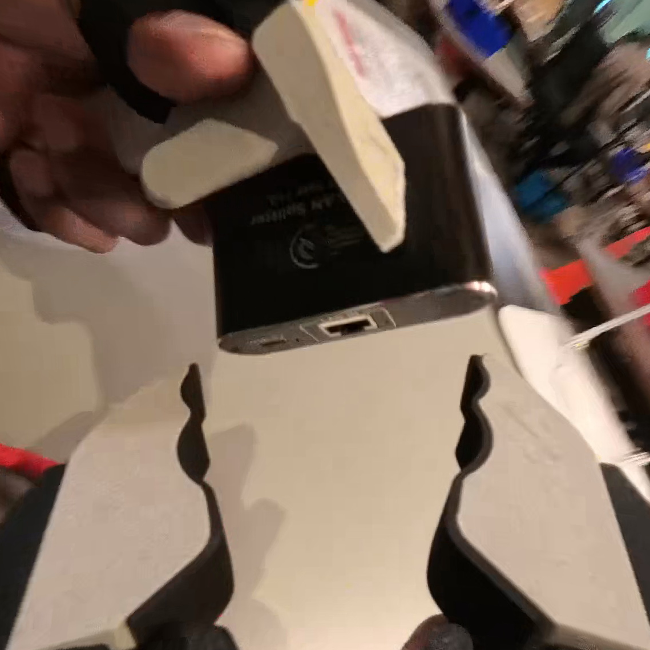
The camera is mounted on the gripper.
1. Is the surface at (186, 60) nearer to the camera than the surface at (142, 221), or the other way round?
surface at (186, 60)
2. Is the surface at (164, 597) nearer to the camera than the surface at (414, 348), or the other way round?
surface at (164, 597)
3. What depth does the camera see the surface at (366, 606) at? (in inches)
8.0
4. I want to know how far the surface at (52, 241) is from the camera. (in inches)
8.4
